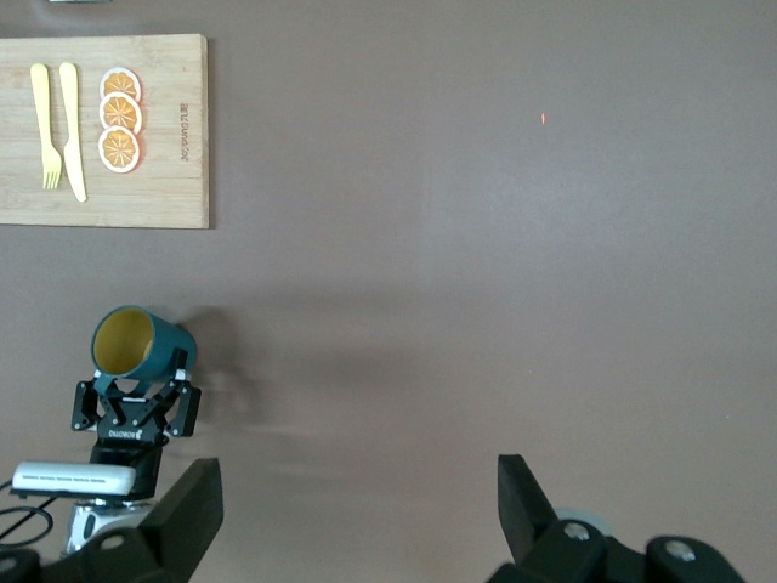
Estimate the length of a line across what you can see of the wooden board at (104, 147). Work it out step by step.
Real span ≈ 23.3 cm
Edges: (104, 38), (104, 225)
Apparent span = 225 - 38 = 187 px
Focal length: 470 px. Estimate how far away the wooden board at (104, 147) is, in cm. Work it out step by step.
Distance = focal length × real span / apparent span = 470 × 23.3 / 187 = 58.6 cm
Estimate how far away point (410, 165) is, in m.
0.568
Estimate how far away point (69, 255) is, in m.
0.641
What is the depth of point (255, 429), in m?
0.631
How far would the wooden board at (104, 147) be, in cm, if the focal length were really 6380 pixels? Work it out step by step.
Distance = focal length × real span / apparent span = 6380 × 23.3 / 187 = 794.9 cm
